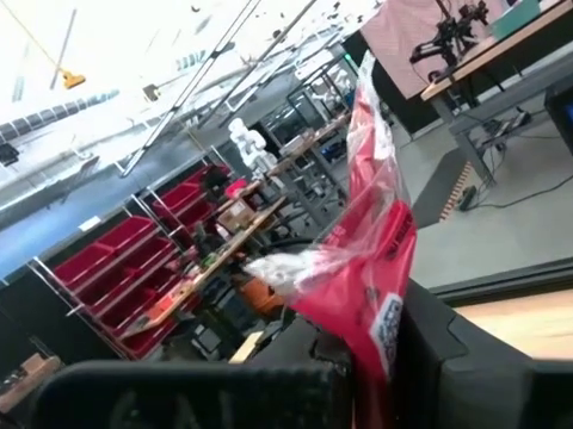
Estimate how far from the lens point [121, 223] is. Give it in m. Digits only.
4.182
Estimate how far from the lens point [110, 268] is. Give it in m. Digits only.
3.884
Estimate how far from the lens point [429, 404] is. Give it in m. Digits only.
0.061
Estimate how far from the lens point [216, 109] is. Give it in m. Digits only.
4.973
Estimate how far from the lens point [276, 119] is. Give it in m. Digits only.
4.902
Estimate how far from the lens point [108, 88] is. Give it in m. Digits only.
4.326
